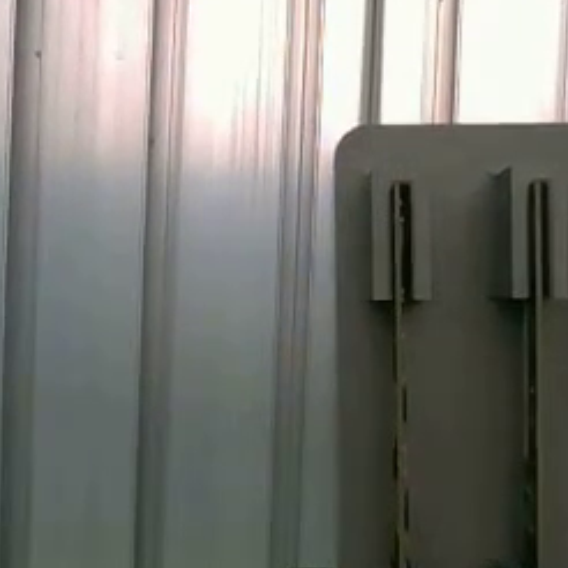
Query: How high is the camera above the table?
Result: 26.6 centimeters
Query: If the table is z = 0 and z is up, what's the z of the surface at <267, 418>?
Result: 0.0 centimeters
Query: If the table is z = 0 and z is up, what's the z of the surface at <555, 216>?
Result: 3.0 centimeters
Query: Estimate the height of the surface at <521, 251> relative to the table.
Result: 2.7 centimeters
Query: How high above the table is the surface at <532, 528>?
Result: 1.7 centimeters
